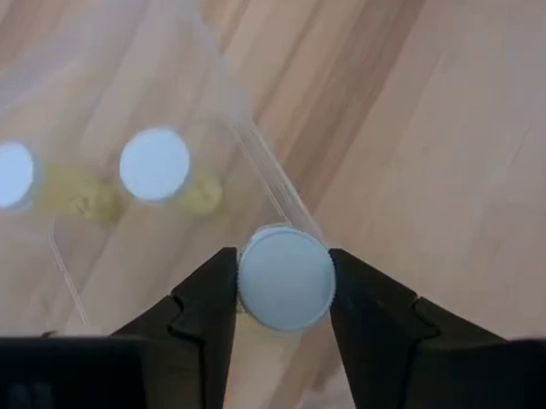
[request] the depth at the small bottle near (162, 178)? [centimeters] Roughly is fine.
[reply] 12
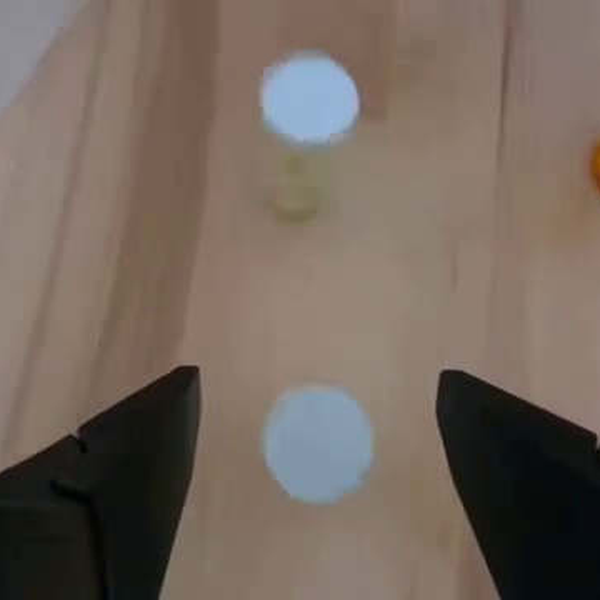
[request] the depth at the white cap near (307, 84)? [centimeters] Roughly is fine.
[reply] 14
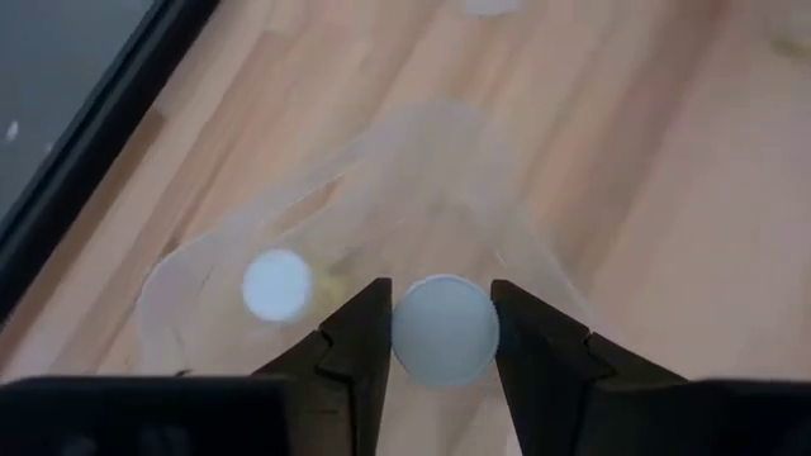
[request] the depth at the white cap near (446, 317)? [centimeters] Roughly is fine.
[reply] 9
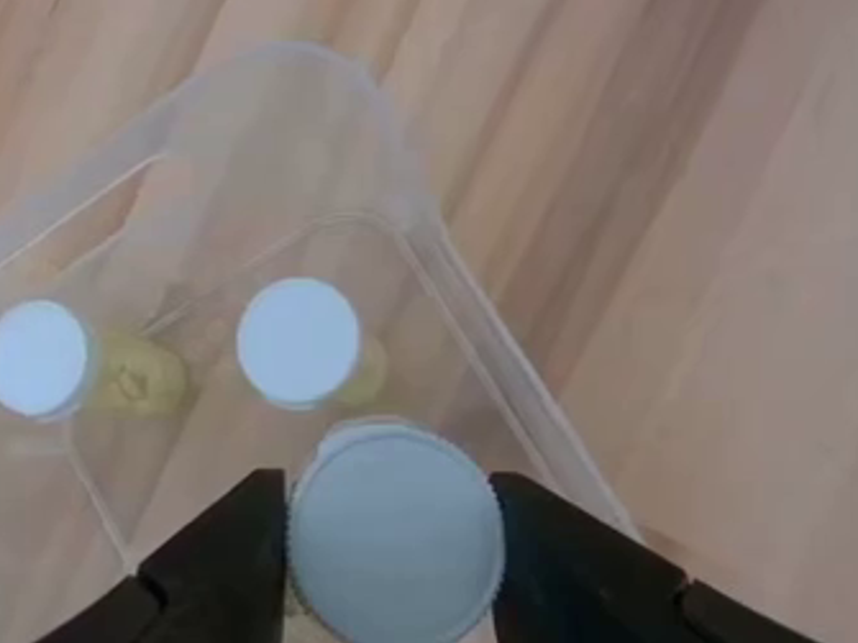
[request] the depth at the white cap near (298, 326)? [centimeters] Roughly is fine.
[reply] 17
